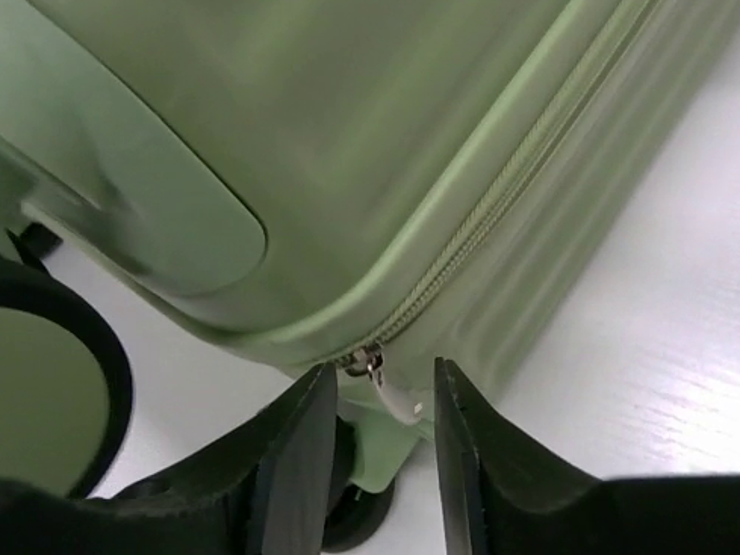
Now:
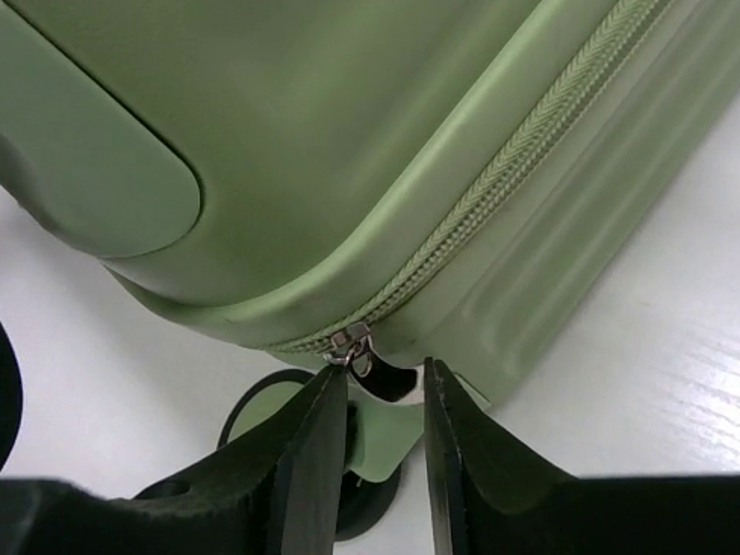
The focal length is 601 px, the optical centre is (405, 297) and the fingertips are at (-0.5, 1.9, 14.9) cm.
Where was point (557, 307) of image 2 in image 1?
[526, 328]
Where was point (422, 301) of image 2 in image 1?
[421, 324]
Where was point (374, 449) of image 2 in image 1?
[372, 462]
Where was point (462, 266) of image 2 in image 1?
[451, 295]
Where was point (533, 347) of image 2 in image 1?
[507, 363]
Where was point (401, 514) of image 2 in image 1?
[396, 526]
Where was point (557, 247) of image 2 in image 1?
[524, 276]
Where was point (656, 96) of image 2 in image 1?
[599, 147]
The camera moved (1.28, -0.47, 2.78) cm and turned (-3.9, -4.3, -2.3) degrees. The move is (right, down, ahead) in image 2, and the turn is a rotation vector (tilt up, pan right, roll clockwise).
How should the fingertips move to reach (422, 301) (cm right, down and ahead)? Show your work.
In image 1: (421, 324)
Lens distortion: small
Corrected for the turn = (421, 324) rotated by (3.9, 4.3, 2.3) degrees = (466, 285)
Shift in x = 466 − 422 = 44 px
Pixels from centre = 466 − 405 = 61 px
Depth = (focal length × move right − pixels from centre × move ahead) / shift = (601 × 1.28 − 61 × 2.78) / 44 = (769.28 − 169.58) / 44 = 599.7 / 44 = 13.6 cm
Right of the camera = (x − centre x) × depth / focal length = (422 − 405) × 13.6 / 601 = 0.4 cm
Down from the camera = (y − centre y) × depth / focal length = (301 − 297) × 13.6 / 601 = 0.1 cm
From the fingertips = (right, down, depth) − fingertips = (0.4, 0.1, 13.6) − (-0.5, 1.9, 14.9) = (0.9, -1.8, -1.3) cm
Between the fingers? no
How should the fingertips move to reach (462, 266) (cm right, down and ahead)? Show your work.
In image 1: (451, 295)
Lens distortion: small
Corrected for the turn = (451, 295) rotated by (3.9, 4.3, 2.3) degrees = (498, 257)
Shift in x = 498 − 462 = 36 px
Pixels from centre = 498 − 405 = 93 px
Depth = (focal length × move right − pixels from centre × move ahead) / shift = (601 × 1.28 − 93 × 2.78) / 36 = (769.28 − 258.54) / 36 = 510.74 / 36 = 14.2 cm
Right of the camera = (x − centre x) × depth / focal length = (462 − 405) × 14.2 / 601 = 1.3 cm
Down from the camera = (y − centre y) × depth / focal length = (266 − 297) × 14.2 / 601 = -0.7 cm
From the fingertips = (right, down, depth) − fingertips = (1.3, -0.7, 14.2) − (-0.5, 1.9, 14.9) = (1.8, -2.6, -0.7) cm
Between the fingers? no
